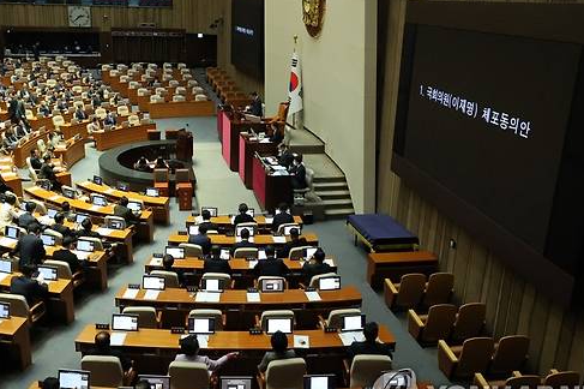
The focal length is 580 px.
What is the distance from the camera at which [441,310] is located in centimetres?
836

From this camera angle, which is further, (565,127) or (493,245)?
(493,245)

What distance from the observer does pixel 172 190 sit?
15193 millimetres

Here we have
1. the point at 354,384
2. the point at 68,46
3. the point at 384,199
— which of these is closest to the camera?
the point at 354,384

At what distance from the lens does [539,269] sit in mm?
7196

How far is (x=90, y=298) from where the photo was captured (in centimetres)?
961

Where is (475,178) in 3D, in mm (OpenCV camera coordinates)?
(2665, -241, 8630)

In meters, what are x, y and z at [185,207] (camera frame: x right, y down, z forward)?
(-2.66, 0.31, 14.34)

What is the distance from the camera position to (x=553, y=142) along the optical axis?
6902 millimetres

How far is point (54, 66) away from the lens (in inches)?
1152

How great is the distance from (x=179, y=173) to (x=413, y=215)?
6.37 m

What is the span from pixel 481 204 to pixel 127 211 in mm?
6781

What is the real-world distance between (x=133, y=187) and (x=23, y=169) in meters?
4.20

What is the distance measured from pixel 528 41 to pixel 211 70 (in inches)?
1060

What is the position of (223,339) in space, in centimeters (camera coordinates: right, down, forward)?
(-84, 176, 713)

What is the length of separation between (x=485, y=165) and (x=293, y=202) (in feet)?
19.8

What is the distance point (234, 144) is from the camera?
17179mm

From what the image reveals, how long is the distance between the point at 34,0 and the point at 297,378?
108 ft

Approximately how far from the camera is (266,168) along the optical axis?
13.8 m

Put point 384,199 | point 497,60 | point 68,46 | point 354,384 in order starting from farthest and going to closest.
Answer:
point 68,46 → point 384,199 → point 497,60 → point 354,384

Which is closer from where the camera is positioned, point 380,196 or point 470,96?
point 470,96

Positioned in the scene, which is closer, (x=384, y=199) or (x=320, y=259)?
(x=320, y=259)

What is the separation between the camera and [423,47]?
33.3ft
